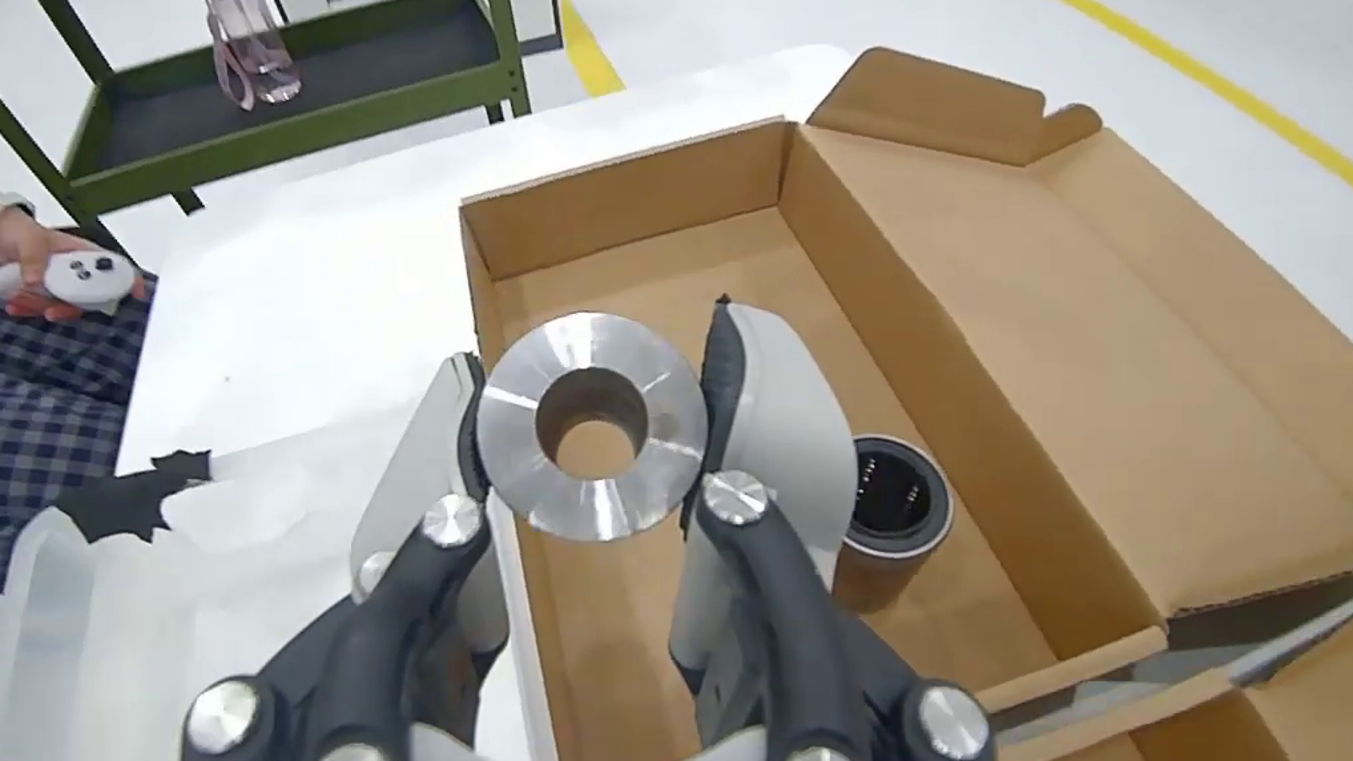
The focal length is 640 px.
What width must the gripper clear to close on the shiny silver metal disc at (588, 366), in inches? about 1.5 in
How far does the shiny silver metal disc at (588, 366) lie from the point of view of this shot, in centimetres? about 10.7 cm
